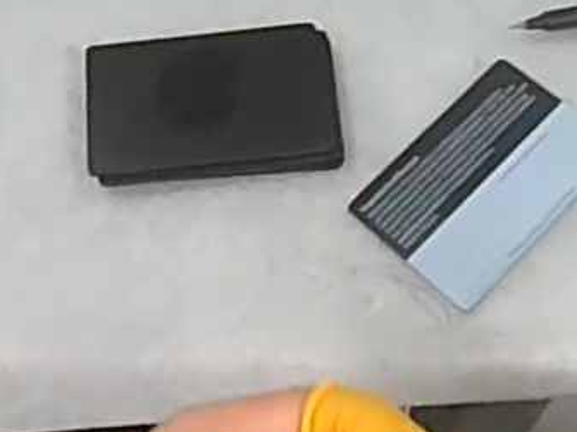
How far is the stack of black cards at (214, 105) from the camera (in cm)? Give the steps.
Endpoints: (86, 118), (338, 98)
True span ≈ 9.1 cm
Apparent span = √((338 - 86)² + (118 - 98)²) = 253 px
Focal length ≈ 1010 px
Depth = focal length × true span / apparent span = 1010 × 9.1 / 253 = 36.3 cm
